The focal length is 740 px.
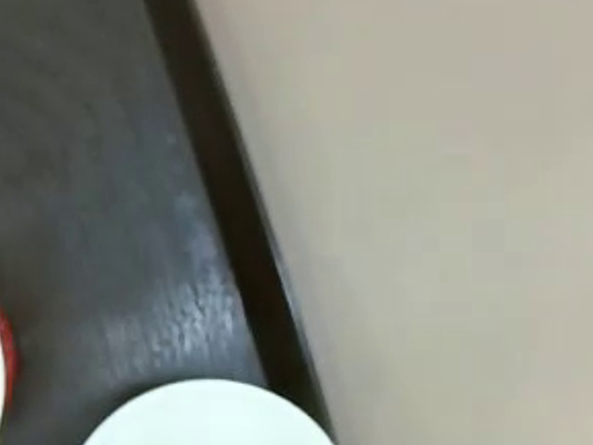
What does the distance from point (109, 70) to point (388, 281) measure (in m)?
0.160

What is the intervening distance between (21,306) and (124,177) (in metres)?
0.070

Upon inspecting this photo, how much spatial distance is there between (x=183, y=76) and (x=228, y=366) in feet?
0.413

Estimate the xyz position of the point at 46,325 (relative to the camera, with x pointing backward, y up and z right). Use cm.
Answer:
(-29.6, -4.2, -10.4)

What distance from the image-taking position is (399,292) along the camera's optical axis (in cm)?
35.3

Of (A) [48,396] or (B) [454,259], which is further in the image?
(B) [454,259]

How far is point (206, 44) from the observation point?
32.3 cm

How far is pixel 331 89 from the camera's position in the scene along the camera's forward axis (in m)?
0.353

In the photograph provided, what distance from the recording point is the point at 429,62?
1.219ft

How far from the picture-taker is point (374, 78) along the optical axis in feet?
1.184

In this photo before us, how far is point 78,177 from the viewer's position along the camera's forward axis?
0.998 feet

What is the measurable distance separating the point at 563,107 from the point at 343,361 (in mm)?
188

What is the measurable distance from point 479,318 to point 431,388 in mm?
43

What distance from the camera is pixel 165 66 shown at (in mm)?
315

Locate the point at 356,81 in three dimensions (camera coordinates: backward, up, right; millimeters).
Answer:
(-357, 69, 30)

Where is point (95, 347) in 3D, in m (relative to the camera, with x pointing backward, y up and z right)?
(-0.300, -0.052, -0.084)

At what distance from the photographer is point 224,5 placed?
1.118 feet

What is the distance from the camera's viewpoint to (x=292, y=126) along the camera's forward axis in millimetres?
344

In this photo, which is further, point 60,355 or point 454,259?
point 454,259

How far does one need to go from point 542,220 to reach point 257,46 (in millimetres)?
171
